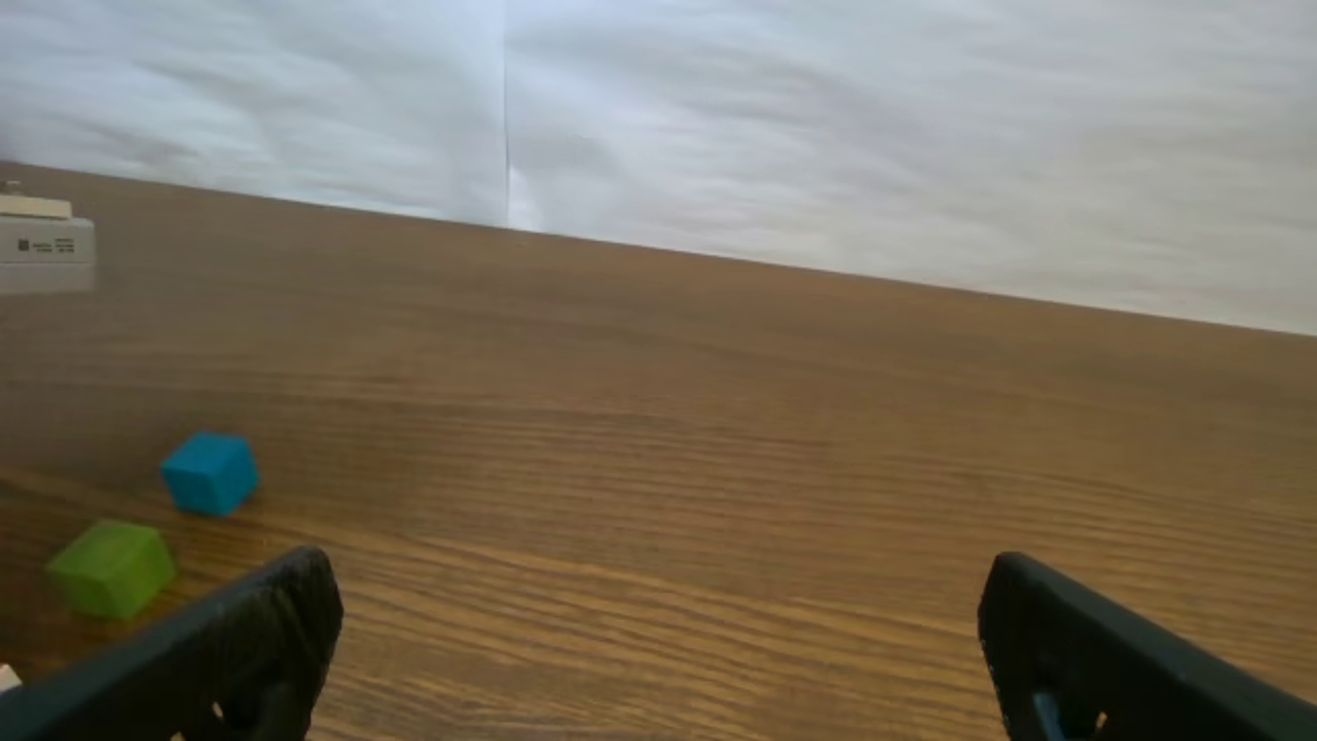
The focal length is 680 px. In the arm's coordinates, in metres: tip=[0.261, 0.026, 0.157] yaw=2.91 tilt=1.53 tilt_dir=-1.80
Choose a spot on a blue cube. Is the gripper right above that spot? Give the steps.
Blue cube: at (210, 472)
Spot straight below the gripper: below the image
Error right in the image ≈ -0.201 m
Error up in the image ≈ 0.170 m
Image right, in the arm's axes = (cos(yaw), sin(yaw)) = (cos(2.91), sin(2.91)) = (-0.973, 0.230)
Image up, in the arm's axes = (-sin(yaw), cos(yaw)) = (-0.230, -0.973)
Move = error right × image right + error up × image up = -0.201 × (-0.973, 0.230) + 0.170 × (-0.230, -0.973) = (0.156, -0.212) m
New position = tip + move = (0.261, 0.026) + (0.156, -0.212) = (0.417, -0.186) m
Distance to move = √(0.156² + (-0.212)²) = 0.263 m
Lined up (within 0.02 m)? 0.263 ≥ 0.02, so no
